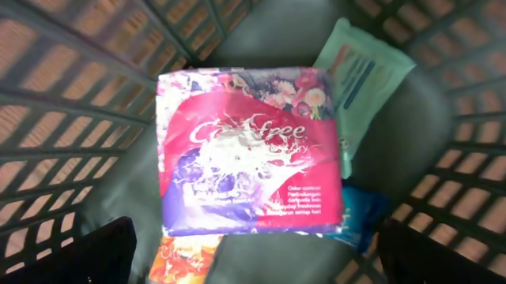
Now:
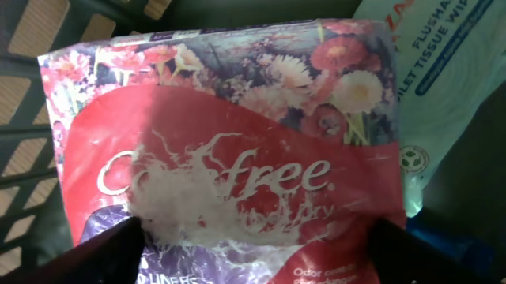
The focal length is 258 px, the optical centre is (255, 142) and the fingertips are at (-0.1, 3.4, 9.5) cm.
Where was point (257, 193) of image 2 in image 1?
[273, 137]
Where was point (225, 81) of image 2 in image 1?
[257, 91]
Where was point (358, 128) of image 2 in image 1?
[316, 112]
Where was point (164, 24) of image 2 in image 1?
[204, 63]
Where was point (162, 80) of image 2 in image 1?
[227, 90]
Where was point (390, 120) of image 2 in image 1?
[329, 110]
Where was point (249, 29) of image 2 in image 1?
[267, 69]
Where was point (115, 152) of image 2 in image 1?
[200, 123]
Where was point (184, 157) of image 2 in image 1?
[240, 123]
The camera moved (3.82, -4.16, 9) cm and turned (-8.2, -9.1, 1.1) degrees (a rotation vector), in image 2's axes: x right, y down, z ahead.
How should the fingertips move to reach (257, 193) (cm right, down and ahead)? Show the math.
Match in image 1: (273, 137)
Lens distortion: small
Corrected for the turn = (273, 137) rotated by (8.2, 9.1, -1.1) degrees = (315, 98)
Shift in y = 98 - 193 = -95 px
Pixels from centre = 98 - 142 = -44 px
Depth = (focal length * move down - pixels from centre * move ahead) / shift = (258 * (-4.16) - (-44) * 9) / (-95) = (-1073.28 - (-396)) / (-95) = -677.28 / (-95) = 7.1 cm
Right of the camera = (x - centre x) * depth / focal length = (257 - 255) * 7.1 / 258 = 0.1 cm
Down from the camera = (y - centre y) * depth / focal length = (193 - 142) * 7.1 / 258 = 1.4 cm
From the fingertips = (right, down, depth) - fingertips = (0.1, 1.4, 7.1) - (-0.1, 3.4, 9.5) = (0.2, -2.0, -2.4) cm
Would closing now pinch that exact spot? no
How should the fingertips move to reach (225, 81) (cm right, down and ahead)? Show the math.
Match in image 1: (257, 91)
Lens distortion: small
Corrected for the turn = (257, 91) rotated by (8.2, 9.1, -1.1) degrees = (298, 50)
Shift in x = 298 - 225 = 73 px
Pixels from centre = 298 - 255 = 43 px
Depth = (focal length * move right - pixels from centre * move ahead) / shift = (258 * 3.82 - 43 * 9) / 73 = (985.56 - 387) / 73 = 598.56 / 73 = 8.2 cm
Right of the camera = (x - centre x) * depth / focal length = (225 - 255) * 8.2 / 258 = -1.0 cm
Down from the camera = (y - centre y) * depth / focal length = (81 - 142) * 8.2 / 258 = -1.9 cm
From the fingertips = (right, down, depth) - fingertips = (-1.0, -1.9, 8.2) - (-0.1, 3.4, 9.5) = (-0.9, -5.3, -1.3) cm
Would closing now pinch that exact spot? no
